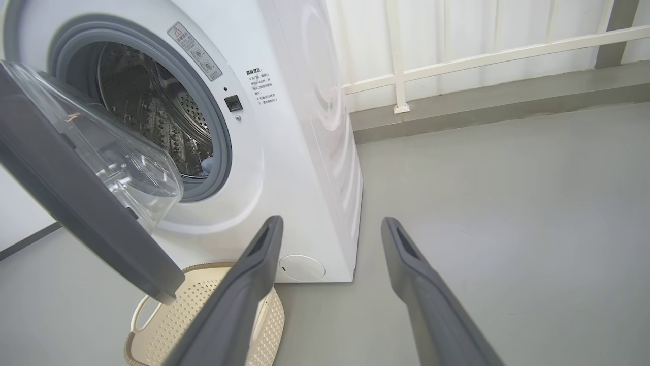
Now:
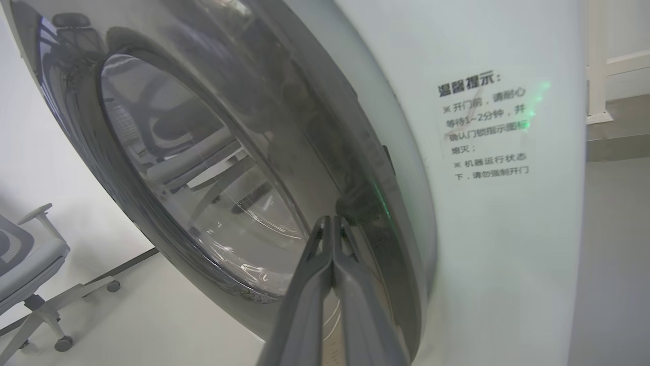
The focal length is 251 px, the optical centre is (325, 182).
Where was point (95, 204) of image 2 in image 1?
out of view
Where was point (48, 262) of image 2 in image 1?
out of view
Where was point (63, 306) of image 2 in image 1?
out of view
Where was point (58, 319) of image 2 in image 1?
out of view
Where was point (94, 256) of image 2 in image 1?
out of view
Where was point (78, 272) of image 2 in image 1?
out of view
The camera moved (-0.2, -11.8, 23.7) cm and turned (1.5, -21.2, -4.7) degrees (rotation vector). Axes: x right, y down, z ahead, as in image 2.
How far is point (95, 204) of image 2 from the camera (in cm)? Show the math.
Match in image 1: out of view, so can't triangulate
Depth by eye ≈ 141.4 cm
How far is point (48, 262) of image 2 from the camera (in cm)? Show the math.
Match in image 1: out of view, so can't triangulate
Depth by eye ≈ 113.4 cm
